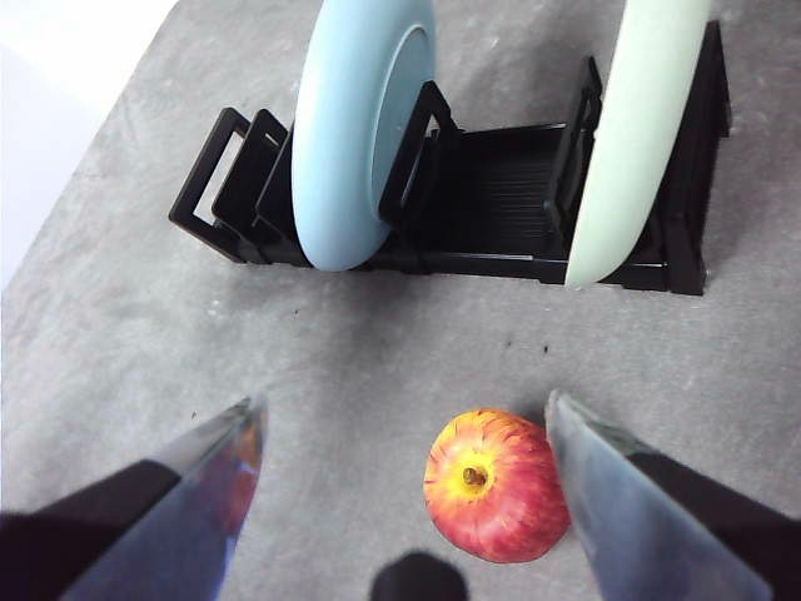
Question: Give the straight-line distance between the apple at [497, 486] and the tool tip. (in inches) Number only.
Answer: 6

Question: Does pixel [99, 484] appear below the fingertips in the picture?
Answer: yes

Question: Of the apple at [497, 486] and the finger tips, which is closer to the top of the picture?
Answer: the finger tips

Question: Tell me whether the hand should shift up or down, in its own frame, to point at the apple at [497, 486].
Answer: down

